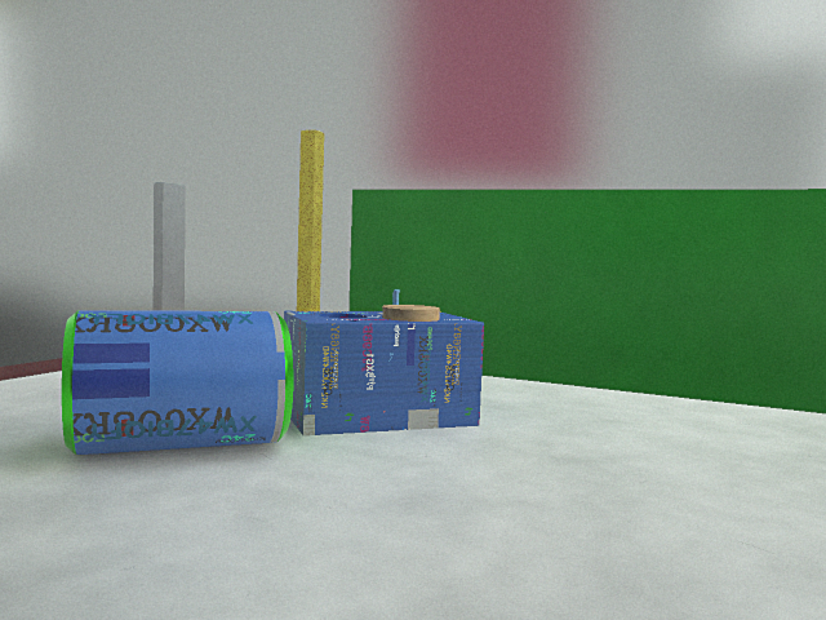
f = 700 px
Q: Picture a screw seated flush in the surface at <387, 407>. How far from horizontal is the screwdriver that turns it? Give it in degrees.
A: 0°.
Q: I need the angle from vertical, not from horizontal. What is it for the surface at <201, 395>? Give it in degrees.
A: 3°.
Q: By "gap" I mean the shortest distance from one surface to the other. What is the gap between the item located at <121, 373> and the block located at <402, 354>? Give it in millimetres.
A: 14 mm.
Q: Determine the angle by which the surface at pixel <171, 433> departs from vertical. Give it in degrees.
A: 37°.
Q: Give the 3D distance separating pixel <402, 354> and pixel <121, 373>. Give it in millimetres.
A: 163 mm.
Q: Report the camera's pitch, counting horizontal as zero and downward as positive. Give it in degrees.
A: 5°.
